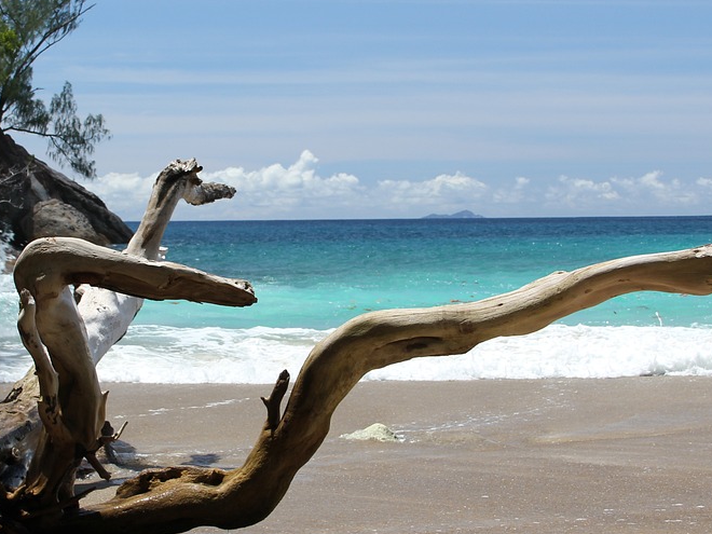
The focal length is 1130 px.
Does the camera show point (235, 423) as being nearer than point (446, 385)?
Yes

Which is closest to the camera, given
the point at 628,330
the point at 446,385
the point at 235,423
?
the point at 235,423

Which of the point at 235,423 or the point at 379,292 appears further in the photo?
the point at 379,292

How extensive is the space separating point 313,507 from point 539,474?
65.1 inches

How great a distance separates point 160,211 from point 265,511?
2.59 m

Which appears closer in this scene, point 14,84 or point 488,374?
point 488,374

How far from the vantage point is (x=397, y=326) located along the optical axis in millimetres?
4604

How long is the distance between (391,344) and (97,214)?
35.4 m

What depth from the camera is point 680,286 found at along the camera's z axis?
4.63 m

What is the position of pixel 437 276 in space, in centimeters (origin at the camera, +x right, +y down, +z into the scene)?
(263, 32, 3759)

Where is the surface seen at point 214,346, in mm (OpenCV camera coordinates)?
(-1830, 1032, 14517)

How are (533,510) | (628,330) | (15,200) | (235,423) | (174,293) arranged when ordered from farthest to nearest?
(15,200) → (628,330) → (235,423) → (533,510) → (174,293)

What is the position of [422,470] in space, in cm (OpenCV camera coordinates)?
(40, 126, 710)

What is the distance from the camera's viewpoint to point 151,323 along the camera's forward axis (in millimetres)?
17541

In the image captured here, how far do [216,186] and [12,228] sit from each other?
30.1 m

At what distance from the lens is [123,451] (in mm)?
7730

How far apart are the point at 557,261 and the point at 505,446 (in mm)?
40047

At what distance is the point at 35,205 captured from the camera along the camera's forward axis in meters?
36.4

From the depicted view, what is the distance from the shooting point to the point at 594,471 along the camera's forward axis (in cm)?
715

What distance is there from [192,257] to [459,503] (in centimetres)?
5244

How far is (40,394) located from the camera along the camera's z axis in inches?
182

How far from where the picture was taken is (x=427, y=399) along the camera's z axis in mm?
10305

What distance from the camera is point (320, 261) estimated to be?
48.8 m
